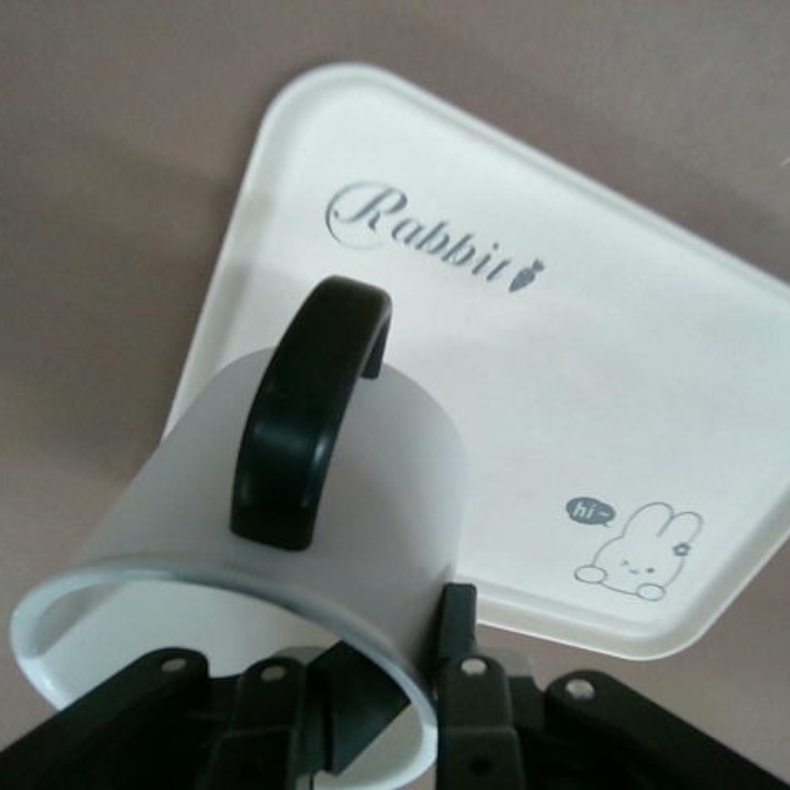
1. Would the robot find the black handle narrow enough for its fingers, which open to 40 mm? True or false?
true
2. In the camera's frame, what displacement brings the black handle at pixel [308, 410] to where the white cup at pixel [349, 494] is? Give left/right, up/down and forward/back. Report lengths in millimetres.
right 4 mm; down 18 mm; forward 20 mm
